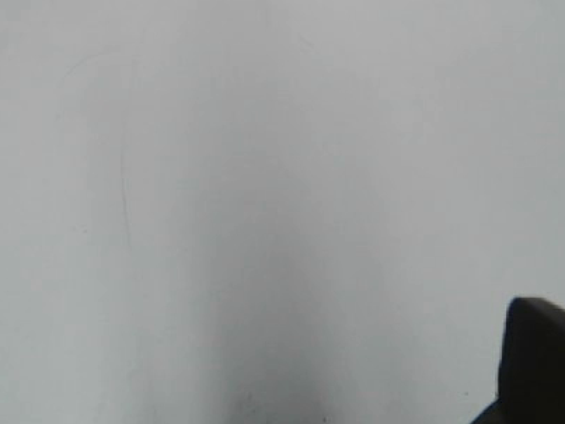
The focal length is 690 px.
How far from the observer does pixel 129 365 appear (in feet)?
1.140

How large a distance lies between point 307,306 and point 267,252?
0.035 m

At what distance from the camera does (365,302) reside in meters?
0.368

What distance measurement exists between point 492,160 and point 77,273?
236 mm

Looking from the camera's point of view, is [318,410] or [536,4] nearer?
[318,410]

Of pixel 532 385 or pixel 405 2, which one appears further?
pixel 405 2

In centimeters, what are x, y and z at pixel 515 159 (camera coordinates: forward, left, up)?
(40.1, -12.9, 3.0)

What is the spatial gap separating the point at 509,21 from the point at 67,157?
275 mm

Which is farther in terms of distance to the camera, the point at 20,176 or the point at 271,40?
the point at 271,40

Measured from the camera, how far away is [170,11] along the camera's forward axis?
415mm

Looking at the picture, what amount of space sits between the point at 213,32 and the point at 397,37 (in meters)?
0.111

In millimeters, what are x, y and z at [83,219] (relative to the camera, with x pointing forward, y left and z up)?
(370, 108, -4)

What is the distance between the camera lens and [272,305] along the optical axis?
364mm

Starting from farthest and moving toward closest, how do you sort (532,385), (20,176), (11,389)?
(20,176) > (11,389) > (532,385)

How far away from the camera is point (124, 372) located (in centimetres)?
34.6

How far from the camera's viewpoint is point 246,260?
370 millimetres

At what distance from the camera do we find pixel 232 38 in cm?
41.2

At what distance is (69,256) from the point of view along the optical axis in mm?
363

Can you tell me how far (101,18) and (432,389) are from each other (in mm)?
279

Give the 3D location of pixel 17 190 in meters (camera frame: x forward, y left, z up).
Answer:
(0.371, 0.146, 0.012)

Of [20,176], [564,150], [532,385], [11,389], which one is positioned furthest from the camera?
[564,150]

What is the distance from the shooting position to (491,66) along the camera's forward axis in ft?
1.374

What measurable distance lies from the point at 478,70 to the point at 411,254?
0.400 ft
